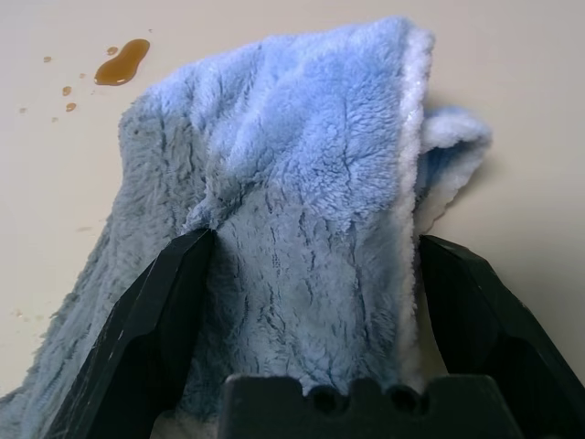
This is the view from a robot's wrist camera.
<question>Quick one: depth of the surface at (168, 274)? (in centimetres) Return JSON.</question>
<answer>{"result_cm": 8.7}</answer>
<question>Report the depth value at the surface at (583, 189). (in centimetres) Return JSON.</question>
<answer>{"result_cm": 11.3}</answer>
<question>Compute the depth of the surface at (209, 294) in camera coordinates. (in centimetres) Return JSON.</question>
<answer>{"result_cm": 10.9}</answer>
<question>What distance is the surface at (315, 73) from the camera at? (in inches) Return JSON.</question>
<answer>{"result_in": 4.1}</answer>
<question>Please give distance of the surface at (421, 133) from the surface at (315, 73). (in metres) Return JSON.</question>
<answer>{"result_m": 0.035}</answer>
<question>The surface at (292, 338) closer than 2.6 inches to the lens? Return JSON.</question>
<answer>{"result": false}</answer>
